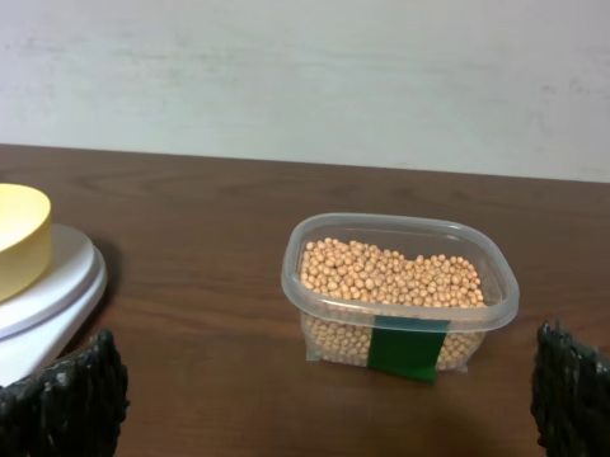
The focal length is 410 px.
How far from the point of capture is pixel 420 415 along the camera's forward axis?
0.265m

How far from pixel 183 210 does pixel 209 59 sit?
0.216 m

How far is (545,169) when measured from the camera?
1.971ft

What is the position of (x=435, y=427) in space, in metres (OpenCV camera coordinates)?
(0.083, 0.126, 0.258)

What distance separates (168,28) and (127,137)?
0.173 metres

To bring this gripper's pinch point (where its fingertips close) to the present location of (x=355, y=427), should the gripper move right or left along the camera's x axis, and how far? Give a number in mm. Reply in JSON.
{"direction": "right", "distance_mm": 28}

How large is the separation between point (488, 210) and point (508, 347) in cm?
23.2

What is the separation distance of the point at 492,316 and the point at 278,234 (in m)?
0.251

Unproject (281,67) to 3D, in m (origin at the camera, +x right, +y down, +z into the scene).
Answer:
(-0.031, -0.216, 0.554)

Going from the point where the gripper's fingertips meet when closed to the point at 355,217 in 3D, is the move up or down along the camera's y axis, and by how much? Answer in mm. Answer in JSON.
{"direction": "up", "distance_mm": 43}

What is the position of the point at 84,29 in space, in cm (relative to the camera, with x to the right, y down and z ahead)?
(-28.9, -26.1, 54.7)

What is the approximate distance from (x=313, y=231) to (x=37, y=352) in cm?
20.7

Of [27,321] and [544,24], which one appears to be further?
[544,24]

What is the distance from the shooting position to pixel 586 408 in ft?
0.255

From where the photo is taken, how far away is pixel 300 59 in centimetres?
54.6

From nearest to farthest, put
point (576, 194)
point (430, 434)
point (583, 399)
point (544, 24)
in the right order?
point (583, 399) → point (430, 434) → point (544, 24) → point (576, 194)

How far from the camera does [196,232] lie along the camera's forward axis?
0.451 m

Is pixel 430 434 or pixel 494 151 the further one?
pixel 494 151

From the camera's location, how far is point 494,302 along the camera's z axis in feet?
0.885

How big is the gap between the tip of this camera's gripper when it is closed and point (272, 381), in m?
0.209

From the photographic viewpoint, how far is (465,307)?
252 mm

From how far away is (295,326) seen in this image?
1.091ft

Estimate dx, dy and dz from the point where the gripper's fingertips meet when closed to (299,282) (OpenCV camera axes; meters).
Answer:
(-0.007, 0.000, 0.169)

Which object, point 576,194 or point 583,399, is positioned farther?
point 576,194

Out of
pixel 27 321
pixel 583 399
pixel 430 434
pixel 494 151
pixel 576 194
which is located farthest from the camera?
pixel 494 151

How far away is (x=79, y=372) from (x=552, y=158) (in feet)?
2.187

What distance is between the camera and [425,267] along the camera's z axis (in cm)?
30.6
